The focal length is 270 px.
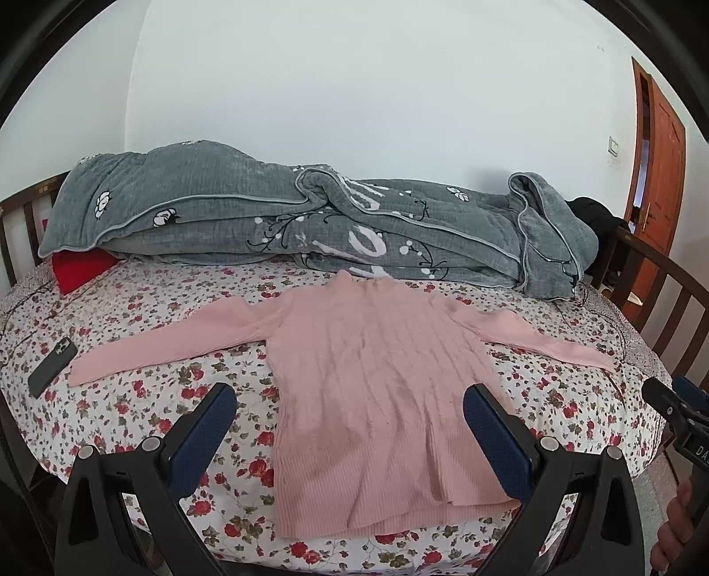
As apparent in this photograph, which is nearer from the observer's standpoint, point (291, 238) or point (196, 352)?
point (196, 352)

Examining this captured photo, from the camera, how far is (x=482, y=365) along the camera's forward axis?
40.2cm

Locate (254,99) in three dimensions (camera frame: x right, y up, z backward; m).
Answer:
(-0.325, 0.712, -0.687)

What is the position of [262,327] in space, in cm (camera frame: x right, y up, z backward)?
(-14.6, -3.3, -44.3)

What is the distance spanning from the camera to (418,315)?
0.53m

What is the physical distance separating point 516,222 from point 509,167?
14.47 inches

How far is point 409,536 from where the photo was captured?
0.690ft

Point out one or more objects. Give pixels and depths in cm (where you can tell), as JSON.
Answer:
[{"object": "red pillow", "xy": [80, 270]}, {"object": "dark phone", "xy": [53, 368]}, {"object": "rumpled grey quilt", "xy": [288, 222], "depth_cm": 61.1}, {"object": "pink sweater", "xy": [376, 376], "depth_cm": 37.8}, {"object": "bed", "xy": [133, 318], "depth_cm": 42.0}]

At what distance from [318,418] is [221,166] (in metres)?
0.62

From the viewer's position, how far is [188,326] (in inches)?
16.28

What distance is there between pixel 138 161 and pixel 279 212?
1.724 feet

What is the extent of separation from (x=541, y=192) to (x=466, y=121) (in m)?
0.38

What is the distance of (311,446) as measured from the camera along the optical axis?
276 millimetres

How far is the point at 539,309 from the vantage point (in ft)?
2.03

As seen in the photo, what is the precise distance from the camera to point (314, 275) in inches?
25.33

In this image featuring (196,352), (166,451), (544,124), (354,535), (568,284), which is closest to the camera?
(166,451)

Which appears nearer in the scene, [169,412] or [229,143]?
[169,412]

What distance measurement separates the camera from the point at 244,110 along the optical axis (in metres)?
0.70
